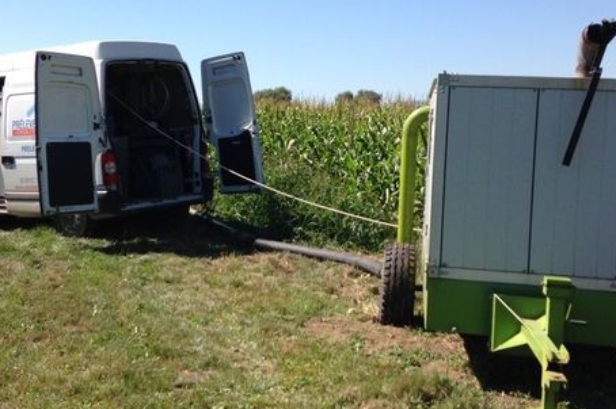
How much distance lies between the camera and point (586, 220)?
433 cm

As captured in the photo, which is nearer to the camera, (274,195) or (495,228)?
(495,228)

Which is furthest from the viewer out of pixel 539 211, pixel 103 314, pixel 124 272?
pixel 124 272

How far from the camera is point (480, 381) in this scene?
452cm

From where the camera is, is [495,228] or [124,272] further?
[124,272]

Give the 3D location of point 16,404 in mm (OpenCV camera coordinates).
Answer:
(-1723, 1185, 4055)

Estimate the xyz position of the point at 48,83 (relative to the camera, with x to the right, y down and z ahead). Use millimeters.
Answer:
(-3271, -1528, 8545)

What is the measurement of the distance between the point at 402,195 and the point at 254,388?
2.04 metres

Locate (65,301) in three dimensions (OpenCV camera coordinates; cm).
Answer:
(-222, 89, 627)

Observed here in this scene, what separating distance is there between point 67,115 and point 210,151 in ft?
14.8

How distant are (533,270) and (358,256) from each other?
3315 millimetres

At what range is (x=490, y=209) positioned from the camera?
14.6 feet

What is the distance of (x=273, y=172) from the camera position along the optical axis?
37.4ft

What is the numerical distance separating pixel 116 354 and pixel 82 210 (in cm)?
445

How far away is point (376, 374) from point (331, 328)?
1.14 m

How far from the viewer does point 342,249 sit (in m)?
8.41

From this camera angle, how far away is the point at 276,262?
7833 mm

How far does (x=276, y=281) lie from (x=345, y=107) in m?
7.94

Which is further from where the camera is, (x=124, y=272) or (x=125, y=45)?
(x=125, y=45)

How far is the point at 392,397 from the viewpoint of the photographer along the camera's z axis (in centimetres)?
414

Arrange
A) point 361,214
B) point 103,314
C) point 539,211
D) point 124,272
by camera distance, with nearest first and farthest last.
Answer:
point 539,211
point 103,314
point 124,272
point 361,214

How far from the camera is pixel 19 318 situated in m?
5.73

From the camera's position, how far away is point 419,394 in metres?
4.16
